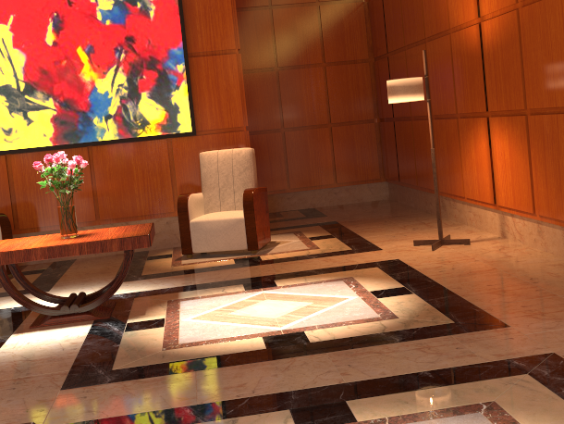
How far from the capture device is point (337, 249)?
24.1ft

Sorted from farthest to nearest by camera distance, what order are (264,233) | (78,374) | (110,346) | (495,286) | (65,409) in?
(264,233) → (495,286) → (110,346) → (78,374) → (65,409)

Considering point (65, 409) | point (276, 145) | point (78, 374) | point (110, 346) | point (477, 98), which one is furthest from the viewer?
point (276, 145)

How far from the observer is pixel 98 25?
320 inches

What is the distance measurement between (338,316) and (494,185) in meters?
2.76

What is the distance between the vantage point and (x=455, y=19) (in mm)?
7413

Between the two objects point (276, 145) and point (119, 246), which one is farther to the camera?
point (276, 145)

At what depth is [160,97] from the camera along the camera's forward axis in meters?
8.27

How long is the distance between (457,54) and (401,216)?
226 cm

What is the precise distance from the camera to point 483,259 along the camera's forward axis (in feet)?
20.2

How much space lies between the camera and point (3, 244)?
5.69 meters

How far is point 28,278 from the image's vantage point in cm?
755

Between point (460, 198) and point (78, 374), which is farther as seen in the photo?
point (460, 198)

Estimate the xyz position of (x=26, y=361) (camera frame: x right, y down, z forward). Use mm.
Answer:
(-1419, 827, 4649)

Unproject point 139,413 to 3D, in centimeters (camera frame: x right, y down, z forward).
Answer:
(-61, 86, 359)

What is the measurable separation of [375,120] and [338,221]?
7.18ft

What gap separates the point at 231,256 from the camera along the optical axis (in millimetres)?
7541

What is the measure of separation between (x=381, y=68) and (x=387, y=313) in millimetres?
6085

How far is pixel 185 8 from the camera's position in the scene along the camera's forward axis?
27.2 ft

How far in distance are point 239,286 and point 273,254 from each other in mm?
1352

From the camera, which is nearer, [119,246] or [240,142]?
[119,246]

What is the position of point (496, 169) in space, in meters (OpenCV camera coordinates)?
(1.82, -0.36, 6.86)

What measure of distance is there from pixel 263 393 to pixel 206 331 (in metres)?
1.27
